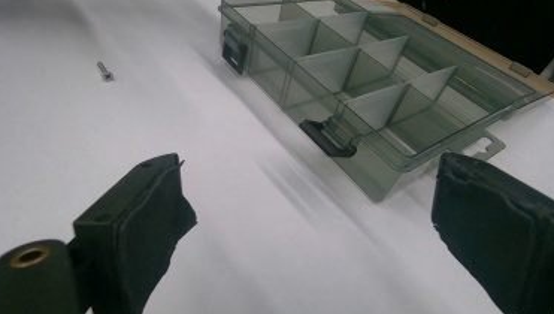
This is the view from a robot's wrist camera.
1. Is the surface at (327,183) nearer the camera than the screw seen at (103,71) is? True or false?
True
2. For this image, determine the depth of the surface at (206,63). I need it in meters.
0.264 m
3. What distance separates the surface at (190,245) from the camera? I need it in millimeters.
155 mm
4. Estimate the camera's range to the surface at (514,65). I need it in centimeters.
41.8 cm
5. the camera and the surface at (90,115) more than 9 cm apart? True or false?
True
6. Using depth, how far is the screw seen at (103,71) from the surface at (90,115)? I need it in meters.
0.048 m
